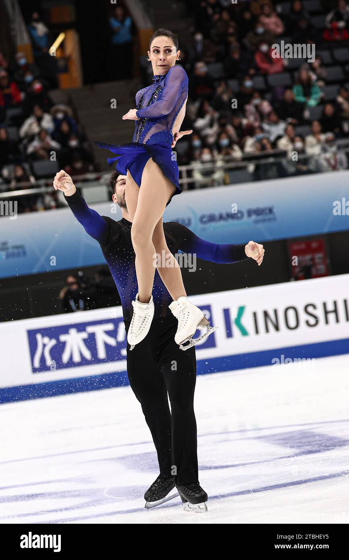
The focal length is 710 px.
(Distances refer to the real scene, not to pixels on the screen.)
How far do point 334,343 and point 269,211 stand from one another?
2045 millimetres

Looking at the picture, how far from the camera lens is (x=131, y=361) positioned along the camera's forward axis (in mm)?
3588

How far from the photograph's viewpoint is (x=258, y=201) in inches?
365

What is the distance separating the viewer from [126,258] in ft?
11.9

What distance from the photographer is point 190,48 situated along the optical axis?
12680 mm

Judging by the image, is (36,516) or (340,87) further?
(340,87)

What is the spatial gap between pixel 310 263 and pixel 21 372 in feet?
13.5

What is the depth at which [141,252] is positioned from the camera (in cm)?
328

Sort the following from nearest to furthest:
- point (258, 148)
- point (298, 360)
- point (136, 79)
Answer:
point (298, 360)
point (258, 148)
point (136, 79)

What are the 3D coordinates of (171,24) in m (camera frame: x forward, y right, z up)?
(14.30, -0.06, 5.13)

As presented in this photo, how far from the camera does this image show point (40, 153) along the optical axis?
416 inches

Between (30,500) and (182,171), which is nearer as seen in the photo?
(30,500)

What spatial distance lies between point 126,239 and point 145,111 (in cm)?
71

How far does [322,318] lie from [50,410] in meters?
3.27

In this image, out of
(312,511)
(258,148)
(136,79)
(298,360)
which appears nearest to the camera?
(312,511)

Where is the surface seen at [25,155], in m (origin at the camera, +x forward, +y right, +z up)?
(10.67, -2.23, 1.86)

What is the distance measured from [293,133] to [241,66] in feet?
7.47

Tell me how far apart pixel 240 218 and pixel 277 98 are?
3618 millimetres

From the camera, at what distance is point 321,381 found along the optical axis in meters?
6.95

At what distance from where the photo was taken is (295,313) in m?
8.12

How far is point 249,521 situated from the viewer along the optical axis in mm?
3109

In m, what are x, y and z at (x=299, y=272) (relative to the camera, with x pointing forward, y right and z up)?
(9.45, 1.66, 0.10)

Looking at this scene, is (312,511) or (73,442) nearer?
(312,511)
